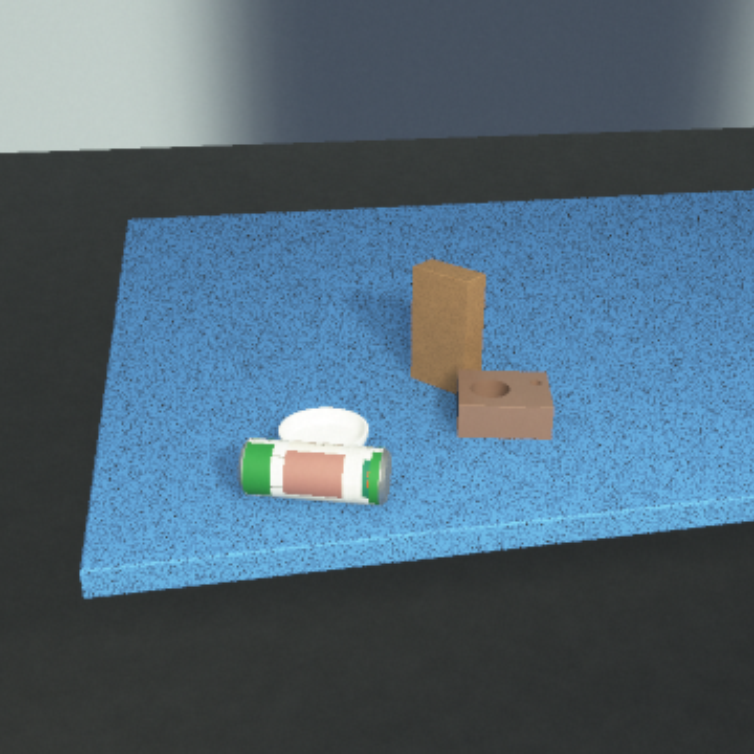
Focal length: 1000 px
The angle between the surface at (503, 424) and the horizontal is 90 deg.
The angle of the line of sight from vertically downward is 64 deg.
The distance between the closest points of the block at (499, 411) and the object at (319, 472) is 5 in.
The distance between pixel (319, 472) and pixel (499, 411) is 9 in.
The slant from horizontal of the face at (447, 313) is 90 deg.
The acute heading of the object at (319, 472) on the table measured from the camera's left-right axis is 9 deg.
